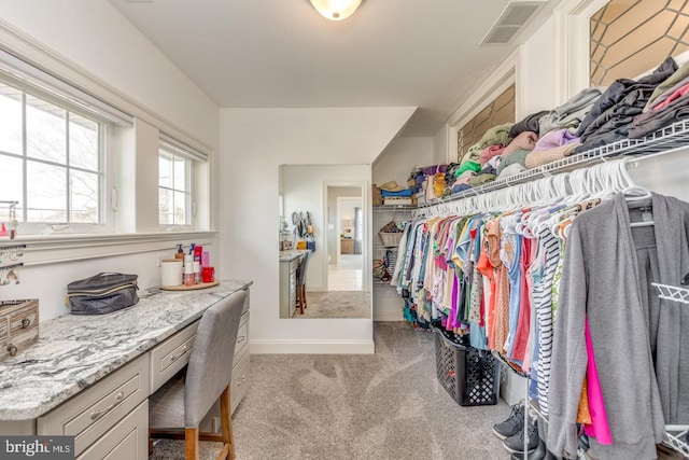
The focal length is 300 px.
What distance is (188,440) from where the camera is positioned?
4.22 ft

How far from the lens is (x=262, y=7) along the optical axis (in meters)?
1.64

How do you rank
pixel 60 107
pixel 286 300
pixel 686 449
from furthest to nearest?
pixel 286 300
pixel 60 107
pixel 686 449

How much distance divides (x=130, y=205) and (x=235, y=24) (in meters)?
1.27

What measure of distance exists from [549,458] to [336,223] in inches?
89.5

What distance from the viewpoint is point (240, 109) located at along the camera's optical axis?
9.93 feet

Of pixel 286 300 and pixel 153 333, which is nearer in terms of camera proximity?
pixel 153 333

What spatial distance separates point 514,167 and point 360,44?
4.14 ft

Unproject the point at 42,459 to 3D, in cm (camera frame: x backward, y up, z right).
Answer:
(-74, -58, -76)

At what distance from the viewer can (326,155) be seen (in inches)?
119

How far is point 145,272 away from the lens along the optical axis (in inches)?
76.2

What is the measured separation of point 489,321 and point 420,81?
1958 millimetres

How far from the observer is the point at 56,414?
766 millimetres

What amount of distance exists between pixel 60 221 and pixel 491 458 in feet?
8.50

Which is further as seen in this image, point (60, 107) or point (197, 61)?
point (197, 61)

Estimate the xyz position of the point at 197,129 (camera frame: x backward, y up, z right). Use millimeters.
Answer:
(-2582, 876, -1285)

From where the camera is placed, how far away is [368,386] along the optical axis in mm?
2332

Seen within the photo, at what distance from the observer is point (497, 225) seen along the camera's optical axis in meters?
1.43

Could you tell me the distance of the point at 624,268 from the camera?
2.71 feet

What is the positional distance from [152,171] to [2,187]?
0.81m

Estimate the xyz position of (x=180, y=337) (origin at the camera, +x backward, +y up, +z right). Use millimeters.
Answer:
(-1332, -486, -741)

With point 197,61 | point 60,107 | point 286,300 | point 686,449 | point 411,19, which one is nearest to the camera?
point 686,449

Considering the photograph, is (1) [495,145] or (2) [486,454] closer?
(2) [486,454]
